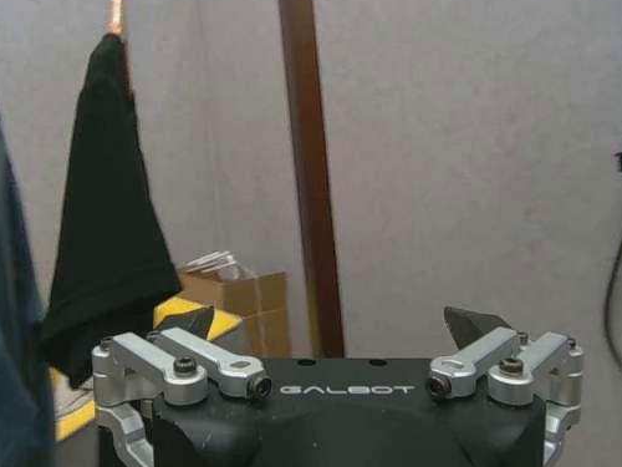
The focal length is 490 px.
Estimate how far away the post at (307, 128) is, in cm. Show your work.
True size ≈ 4.1 cm
Edge pixels: (292, 130), (324, 127)
Size in the image = sqrt((324 - 292)^2 + (130 - 127)^2) = 32 px
Depth = focal length * true size / size in the image = 490 * 4.1 / 32 = 62.8 cm
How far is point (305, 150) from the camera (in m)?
0.614
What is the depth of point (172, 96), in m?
2.361
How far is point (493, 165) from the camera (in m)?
1.275
